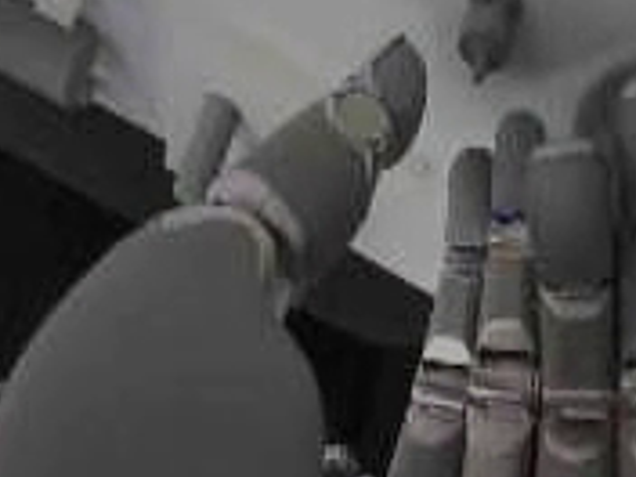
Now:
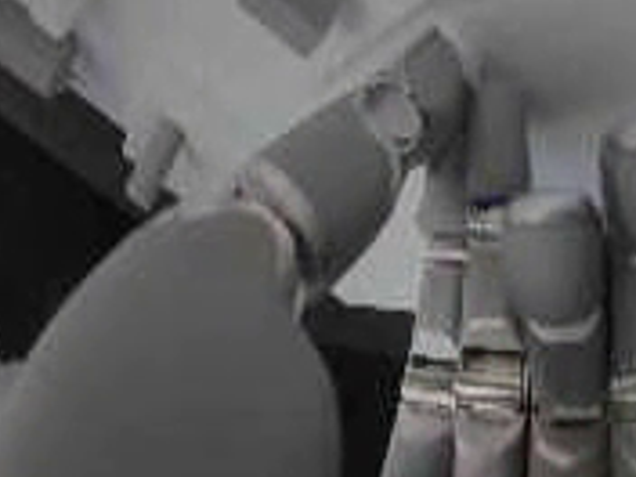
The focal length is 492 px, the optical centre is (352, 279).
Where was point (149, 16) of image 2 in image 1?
out of view
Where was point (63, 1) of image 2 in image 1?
out of view
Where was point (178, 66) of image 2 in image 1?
[223, 20]
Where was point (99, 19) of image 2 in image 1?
out of view
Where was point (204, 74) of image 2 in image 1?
[257, 19]
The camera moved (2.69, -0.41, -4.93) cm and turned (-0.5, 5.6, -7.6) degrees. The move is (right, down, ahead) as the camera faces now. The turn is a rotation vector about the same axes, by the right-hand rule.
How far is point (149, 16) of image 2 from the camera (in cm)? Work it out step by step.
In image 1: out of view, so can't triangulate
Depth ≈ 18.1 cm
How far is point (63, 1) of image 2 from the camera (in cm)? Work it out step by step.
In image 1: out of view, so can't triangulate
Depth ≈ 16.8 cm
